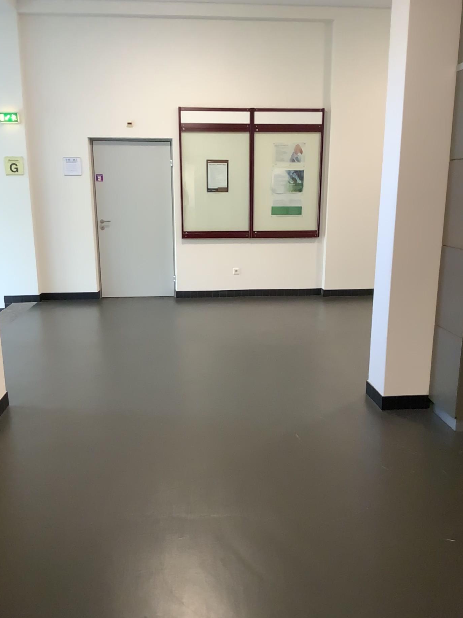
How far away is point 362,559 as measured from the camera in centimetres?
212

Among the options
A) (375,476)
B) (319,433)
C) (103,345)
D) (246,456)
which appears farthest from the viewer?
(103,345)

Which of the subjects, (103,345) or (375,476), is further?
(103,345)

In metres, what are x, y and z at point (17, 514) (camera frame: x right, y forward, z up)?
(-0.96, 2.41, -0.92)

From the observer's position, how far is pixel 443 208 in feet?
10.8

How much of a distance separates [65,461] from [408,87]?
2.85 m

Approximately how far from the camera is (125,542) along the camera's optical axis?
222 cm

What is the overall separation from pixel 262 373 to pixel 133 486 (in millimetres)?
1788

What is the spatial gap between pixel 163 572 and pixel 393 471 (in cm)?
133

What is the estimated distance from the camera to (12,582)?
200cm

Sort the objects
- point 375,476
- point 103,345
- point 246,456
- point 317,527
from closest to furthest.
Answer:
point 317,527 → point 375,476 → point 246,456 → point 103,345

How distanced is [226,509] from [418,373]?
1733 millimetres

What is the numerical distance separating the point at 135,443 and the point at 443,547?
1666 millimetres

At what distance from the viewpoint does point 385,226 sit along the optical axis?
3.32 m

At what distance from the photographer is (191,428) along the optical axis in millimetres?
3257

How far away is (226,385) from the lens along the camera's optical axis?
156 inches

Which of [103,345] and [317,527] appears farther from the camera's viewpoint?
[103,345]

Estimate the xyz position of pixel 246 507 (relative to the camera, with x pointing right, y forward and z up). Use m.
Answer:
(0.07, 2.47, -0.91)

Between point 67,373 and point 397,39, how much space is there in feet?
10.6

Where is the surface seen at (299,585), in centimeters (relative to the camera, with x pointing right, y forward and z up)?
(25, 198, -102)

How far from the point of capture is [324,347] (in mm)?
4845

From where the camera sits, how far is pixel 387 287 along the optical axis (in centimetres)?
339
